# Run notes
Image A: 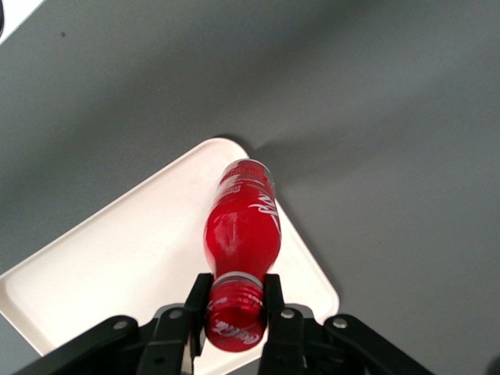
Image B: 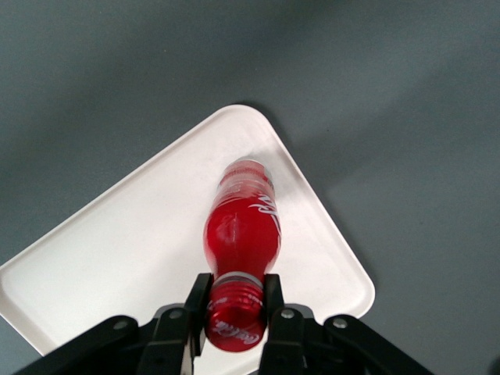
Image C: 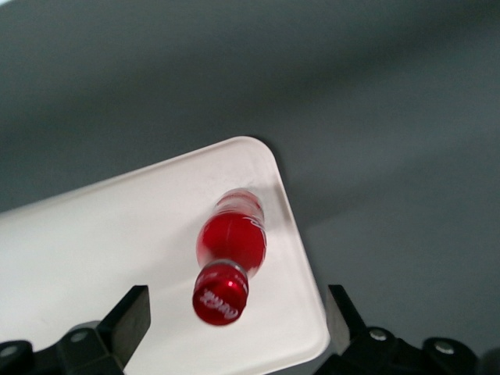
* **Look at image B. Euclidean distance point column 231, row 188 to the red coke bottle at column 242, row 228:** 4.7 centimetres
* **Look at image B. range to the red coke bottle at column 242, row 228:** 17.0 centimetres
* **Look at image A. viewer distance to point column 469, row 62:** 29.7 centimetres
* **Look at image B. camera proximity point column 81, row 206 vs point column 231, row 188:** point column 231, row 188
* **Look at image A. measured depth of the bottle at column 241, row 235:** 16.4 centimetres
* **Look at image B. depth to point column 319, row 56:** 26.3 centimetres
